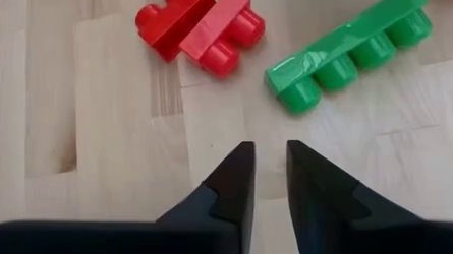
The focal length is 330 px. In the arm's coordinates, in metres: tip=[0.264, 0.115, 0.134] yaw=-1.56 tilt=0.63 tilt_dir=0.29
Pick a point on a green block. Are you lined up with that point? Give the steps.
Green block: at (391, 26)
Spot straight below the gripper: (290, 167)
Gap right in the picture ≈ 0.076 m
Gap up in the picture ≈ 0.098 m
Picture right, in the arm's axes = (cos(yaw), sin(yaw)) = (cos(-1.56), sin(-1.56)) = (0.011, -1.000)
Picture up, in the arm's axes = (-sin(yaw), cos(yaw)) = (1.000, 0.011)
Move = gap right · picture right + gap up · picture up = 0.076 · (0.011, -1.000) + 0.098 · (1.000, 0.011) = (0.099, -0.075) m
Target = tip + move = (0.264, 0.115) + (0.099, -0.075) = (0.363, 0.040) m
Distance to move = √(0.099² + (-0.075)²) = 0.124 m
Lined up (within 0.02 m)? 0.124 ≥ 0.02, so no
